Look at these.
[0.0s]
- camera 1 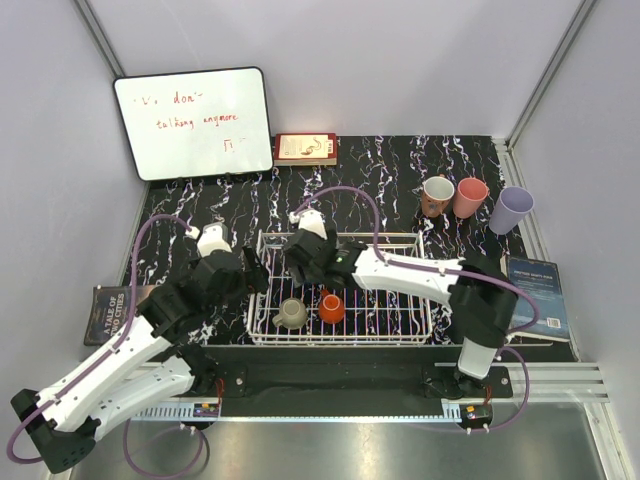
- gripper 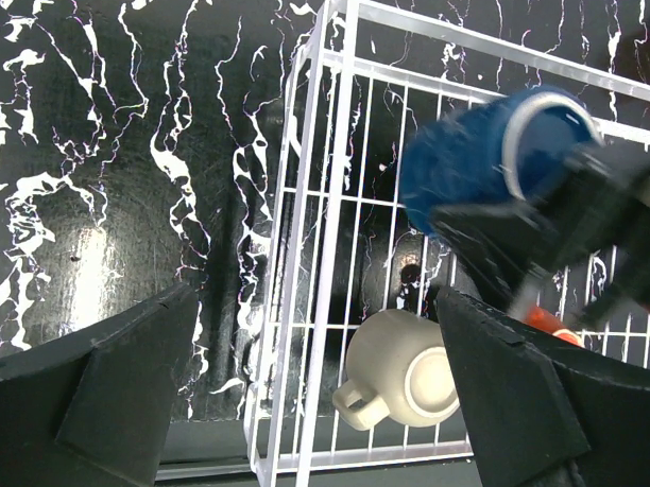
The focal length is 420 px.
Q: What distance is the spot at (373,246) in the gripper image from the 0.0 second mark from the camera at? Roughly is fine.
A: About 0.33 metres
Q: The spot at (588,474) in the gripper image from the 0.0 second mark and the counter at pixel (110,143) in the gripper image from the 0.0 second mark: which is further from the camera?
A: The counter at pixel (110,143) in the gripper image from the 0.0 second mark
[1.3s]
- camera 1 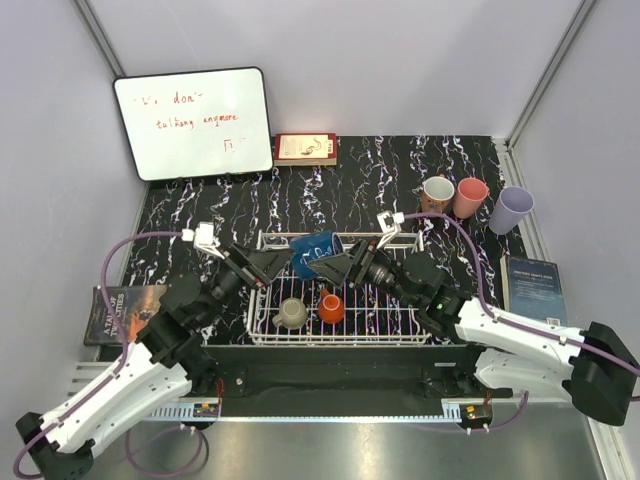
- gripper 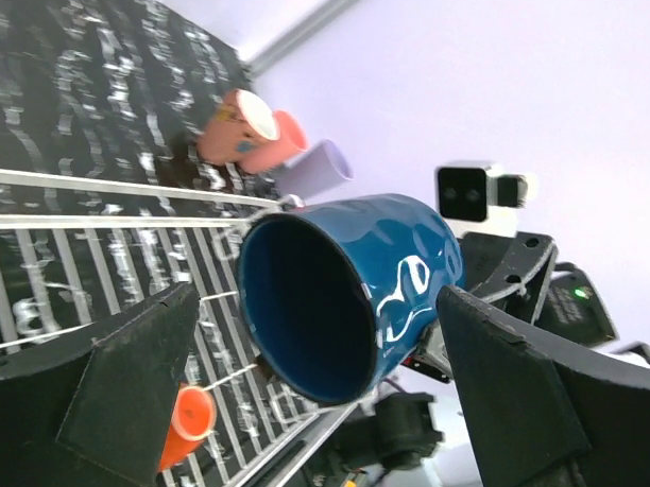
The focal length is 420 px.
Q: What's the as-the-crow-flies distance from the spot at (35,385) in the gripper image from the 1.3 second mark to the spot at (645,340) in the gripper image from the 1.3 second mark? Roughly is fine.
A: About 0.86 metres
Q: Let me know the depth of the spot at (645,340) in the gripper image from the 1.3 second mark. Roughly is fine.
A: About 0.68 metres
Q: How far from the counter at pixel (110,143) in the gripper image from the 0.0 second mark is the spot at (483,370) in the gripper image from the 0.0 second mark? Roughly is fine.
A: About 0.26 metres
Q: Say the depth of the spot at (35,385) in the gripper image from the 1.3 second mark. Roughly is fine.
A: About 0.06 metres
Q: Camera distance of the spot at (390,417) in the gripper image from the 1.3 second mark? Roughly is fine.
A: About 0.53 metres
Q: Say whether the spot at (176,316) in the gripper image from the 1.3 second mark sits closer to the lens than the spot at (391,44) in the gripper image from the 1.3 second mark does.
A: Yes
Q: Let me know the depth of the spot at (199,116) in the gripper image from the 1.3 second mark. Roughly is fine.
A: About 0.66 metres
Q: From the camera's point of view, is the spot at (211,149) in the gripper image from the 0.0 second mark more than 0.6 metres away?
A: No
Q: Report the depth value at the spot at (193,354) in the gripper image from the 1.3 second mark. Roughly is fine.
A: About 0.44 metres
